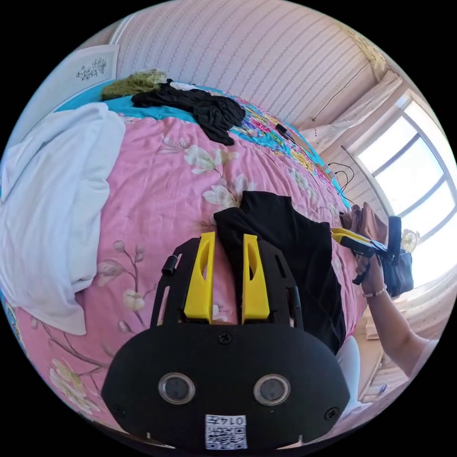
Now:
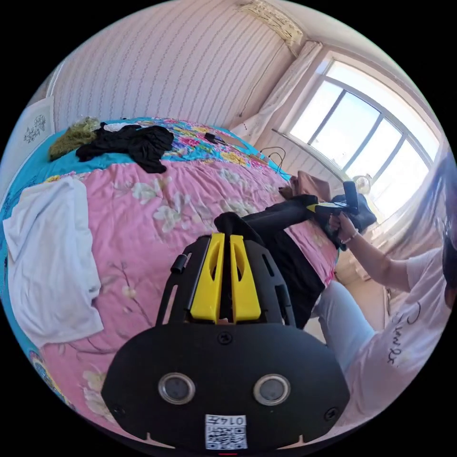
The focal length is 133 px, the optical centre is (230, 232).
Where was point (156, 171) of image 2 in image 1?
[221, 141]
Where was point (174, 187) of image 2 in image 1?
[239, 167]
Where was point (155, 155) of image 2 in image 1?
[222, 125]
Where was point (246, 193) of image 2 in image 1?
[312, 207]
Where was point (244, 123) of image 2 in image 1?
[316, 129]
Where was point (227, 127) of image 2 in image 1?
[297, 127]
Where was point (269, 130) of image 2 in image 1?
[338, 146]
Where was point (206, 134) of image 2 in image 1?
[278, 125]
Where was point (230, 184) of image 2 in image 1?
[298, 188]
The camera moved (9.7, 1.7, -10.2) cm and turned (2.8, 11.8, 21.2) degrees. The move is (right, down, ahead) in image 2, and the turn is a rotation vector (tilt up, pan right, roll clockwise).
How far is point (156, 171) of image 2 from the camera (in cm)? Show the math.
Match in image 1: (221, 141)
Lens distortion: too large to triangulate
Depth ≈ 46.4 cm
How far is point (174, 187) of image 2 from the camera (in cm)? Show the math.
Match in image 1: (239, 167)
Lens distortion: too large to triangulate
Depth ≈ 45.3 cm
